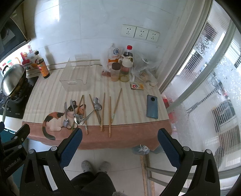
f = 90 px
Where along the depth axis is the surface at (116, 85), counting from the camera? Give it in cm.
55.7 cm
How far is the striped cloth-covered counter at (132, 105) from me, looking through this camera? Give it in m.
0.506 m
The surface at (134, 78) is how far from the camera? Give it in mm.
590 mm
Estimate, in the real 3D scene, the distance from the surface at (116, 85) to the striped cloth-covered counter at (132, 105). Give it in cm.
15.9 cm
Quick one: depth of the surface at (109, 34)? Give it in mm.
440 mm
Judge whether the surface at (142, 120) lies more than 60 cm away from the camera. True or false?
False
